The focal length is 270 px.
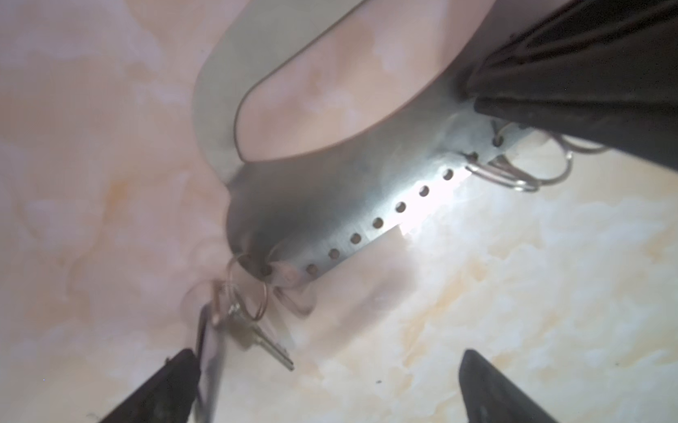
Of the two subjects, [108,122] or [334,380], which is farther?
[334,380]

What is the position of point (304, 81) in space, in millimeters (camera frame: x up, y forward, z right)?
(39, 86, -11)

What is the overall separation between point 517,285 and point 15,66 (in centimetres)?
19.3

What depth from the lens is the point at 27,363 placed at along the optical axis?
4.18 inches

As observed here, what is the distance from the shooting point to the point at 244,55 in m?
0.081

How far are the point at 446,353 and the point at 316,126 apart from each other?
0.378ft

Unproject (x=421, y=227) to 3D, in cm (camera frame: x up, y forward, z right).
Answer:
(-0.6, 10.9, 3.2)

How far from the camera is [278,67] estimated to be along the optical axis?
84 millimetres

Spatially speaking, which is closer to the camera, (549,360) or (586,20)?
(586,20)

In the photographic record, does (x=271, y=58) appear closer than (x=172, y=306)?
Yes

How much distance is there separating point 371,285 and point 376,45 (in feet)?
0.272

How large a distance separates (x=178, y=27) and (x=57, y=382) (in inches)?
5.68

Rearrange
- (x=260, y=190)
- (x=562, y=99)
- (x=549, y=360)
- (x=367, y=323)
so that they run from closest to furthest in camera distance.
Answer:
(x=562, y=99)
(x=260, y=190)
(x=367, y=323)
(x=549, y=360)

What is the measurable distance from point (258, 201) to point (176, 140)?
32 mm

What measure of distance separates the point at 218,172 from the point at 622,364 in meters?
0.217

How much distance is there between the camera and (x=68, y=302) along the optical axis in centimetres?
10.0

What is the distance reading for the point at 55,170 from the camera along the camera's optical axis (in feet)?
0.277

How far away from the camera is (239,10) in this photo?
0.078 m

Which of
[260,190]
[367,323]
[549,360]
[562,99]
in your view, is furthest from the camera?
[549,360]

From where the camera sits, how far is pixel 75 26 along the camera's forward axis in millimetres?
73

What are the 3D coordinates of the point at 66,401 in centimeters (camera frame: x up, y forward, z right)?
(-7.9, 11.5, -12.1)

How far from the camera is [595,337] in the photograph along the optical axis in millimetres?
142

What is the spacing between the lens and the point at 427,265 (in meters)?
0.115
